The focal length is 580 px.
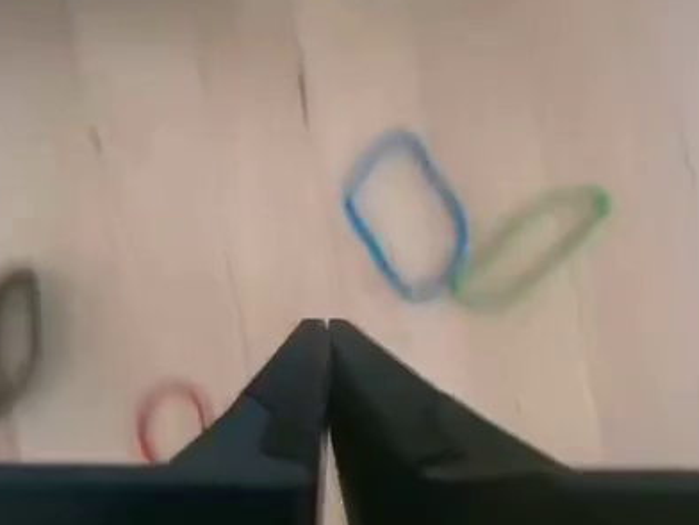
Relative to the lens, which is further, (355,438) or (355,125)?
(355,125)

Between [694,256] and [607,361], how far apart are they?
6.1 centimetres

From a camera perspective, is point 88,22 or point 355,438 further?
point 88,22

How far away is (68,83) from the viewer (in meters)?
0.219

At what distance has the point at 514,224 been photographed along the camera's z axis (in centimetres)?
25.7

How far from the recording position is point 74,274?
216 mm

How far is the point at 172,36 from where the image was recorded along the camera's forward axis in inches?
9.00

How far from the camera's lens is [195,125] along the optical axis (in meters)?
0.229

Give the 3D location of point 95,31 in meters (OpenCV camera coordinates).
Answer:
(-0.102, -0.093, 0.222)

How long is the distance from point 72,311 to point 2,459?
0.203ft

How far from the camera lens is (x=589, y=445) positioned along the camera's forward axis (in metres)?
0.259

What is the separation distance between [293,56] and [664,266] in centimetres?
18.2

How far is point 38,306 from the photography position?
21.2cm

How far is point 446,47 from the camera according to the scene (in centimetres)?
25.4

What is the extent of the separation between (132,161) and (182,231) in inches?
1.35

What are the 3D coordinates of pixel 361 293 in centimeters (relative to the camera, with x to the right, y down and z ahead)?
(0.4, 1.3, 24.1)

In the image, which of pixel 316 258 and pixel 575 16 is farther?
pixel 575 16

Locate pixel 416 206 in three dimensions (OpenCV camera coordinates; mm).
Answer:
(27, -23, 248)

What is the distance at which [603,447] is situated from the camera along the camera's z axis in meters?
0.260

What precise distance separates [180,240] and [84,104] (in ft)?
0.219

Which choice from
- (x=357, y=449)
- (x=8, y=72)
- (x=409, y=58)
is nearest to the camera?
(x=357, y=449)

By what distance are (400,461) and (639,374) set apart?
0.758ft

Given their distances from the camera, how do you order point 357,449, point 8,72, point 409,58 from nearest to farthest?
point 357,449 → point 8,72 → point 409,58
